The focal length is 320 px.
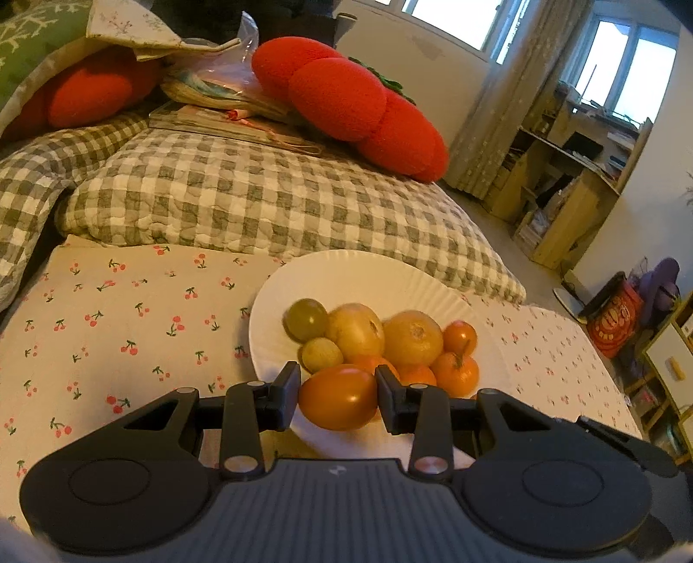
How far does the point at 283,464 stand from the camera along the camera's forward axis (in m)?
0.061

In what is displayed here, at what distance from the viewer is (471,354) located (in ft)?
0.849

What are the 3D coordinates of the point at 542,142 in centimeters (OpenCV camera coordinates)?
(146.5, -109.7, 176.7)

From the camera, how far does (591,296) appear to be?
4.834 feet

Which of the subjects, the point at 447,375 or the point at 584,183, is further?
the point at 584,183

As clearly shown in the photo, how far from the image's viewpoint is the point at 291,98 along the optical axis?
353 mm

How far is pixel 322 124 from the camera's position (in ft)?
1.218

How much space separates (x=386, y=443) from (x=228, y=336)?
137mm

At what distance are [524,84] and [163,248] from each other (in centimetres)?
241.3

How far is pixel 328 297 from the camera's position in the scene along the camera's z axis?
0.865 ft

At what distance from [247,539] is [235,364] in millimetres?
186

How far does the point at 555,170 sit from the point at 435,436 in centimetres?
244.8

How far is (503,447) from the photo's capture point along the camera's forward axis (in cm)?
6.0

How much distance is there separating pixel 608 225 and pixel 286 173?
203.0 centimetres

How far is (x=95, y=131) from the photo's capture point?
302 mm

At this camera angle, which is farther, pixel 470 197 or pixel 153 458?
pixel 470 197

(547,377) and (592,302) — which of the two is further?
(592,302)

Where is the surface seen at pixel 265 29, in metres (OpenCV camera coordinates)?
(-0.208, -0.780, 0.686)

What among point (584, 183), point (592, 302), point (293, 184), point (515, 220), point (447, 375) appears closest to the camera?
point (447, 375)

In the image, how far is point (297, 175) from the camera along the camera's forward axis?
0.336 metres

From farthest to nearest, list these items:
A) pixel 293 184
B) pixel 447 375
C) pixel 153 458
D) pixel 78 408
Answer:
pixel 293 184, pixel 447 375, pixel 78 408, pixel 153 458

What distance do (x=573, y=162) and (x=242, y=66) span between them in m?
1.981

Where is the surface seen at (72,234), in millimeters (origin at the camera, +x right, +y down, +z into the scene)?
(-267, -63, 241)
